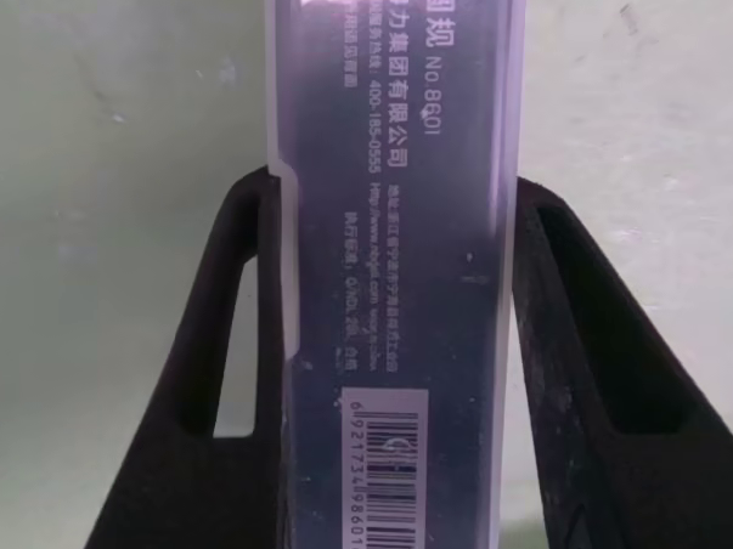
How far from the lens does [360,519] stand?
15.1 cm

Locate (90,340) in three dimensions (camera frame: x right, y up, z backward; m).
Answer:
(-0.060, -0.014, -0.168)

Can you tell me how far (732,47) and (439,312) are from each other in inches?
3.56

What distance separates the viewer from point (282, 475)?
3.73 inches

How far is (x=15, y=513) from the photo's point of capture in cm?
17.5

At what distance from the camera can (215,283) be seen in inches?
4.77

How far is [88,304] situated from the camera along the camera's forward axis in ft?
0.547

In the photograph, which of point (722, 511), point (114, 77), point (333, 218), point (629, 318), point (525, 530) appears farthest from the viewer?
point (525, 530)

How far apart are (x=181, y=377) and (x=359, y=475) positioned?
2.24 inches

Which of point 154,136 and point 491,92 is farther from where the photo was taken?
point 154,136

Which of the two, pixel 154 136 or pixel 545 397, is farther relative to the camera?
pixel 154 136

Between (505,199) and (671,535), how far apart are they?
2.61 inches

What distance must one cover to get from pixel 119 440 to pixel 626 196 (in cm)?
12.4

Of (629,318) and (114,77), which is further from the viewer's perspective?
(114,77)

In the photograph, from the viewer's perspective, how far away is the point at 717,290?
180mm

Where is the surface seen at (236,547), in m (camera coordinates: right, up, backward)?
(-0.014, -0.028, -0.082)

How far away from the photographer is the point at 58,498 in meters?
0.175

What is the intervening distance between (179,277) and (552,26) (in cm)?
9.5

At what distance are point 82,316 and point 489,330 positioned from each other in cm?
8.7

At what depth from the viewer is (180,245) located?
0.544ft

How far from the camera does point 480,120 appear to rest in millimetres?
132

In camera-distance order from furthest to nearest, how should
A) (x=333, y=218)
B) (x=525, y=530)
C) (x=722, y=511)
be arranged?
(x=525, y=530) > (x=333, y=218) > (x=722, y=511)

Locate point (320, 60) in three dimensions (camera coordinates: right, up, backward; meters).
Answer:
(-0.008, 0.036, -0.129)
